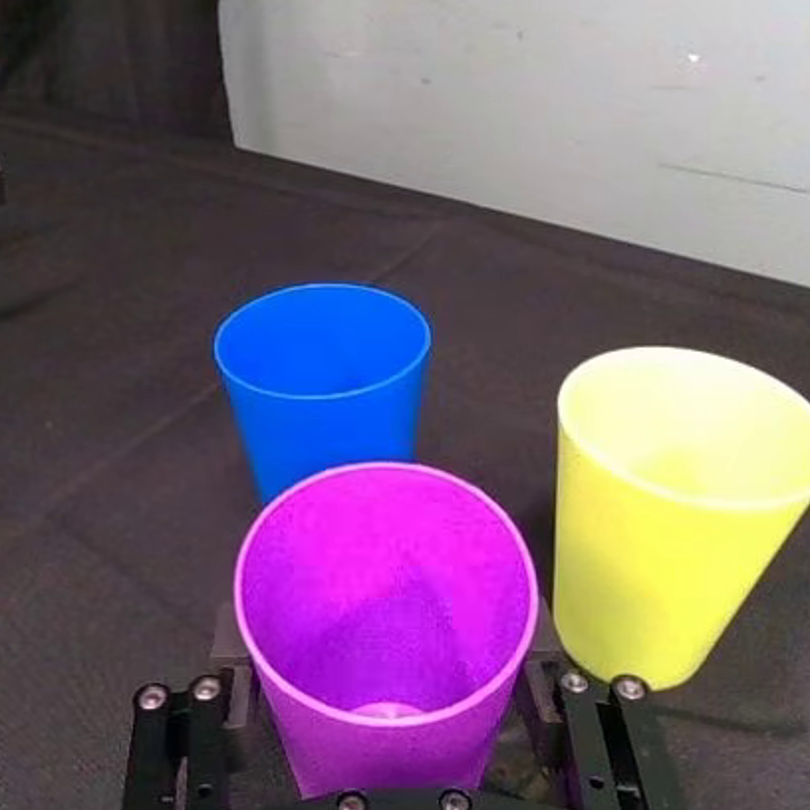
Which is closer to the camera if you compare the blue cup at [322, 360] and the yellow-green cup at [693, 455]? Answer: yellow-green cup
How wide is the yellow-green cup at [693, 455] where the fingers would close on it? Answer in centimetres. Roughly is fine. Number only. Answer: 6
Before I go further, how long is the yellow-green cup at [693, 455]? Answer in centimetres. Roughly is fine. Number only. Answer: 9
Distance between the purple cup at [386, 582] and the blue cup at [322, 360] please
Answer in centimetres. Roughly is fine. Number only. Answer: 10
